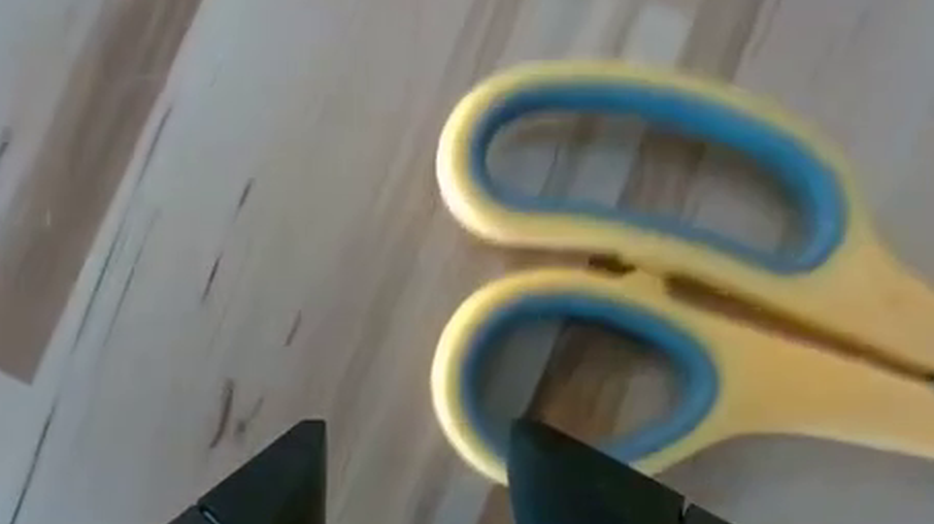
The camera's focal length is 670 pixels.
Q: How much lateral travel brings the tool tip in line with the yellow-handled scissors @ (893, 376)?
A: Just about 79 millimeters to the right.
